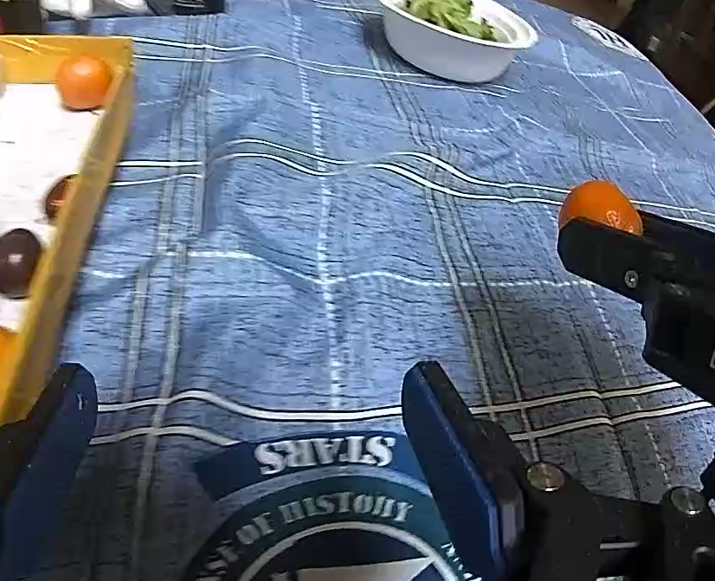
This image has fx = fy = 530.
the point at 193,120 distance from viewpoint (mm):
291
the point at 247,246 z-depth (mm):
230
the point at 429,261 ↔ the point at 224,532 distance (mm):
162
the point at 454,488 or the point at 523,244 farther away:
point at 523,244
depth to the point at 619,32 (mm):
2808
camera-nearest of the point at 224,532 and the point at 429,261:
point at 224,532
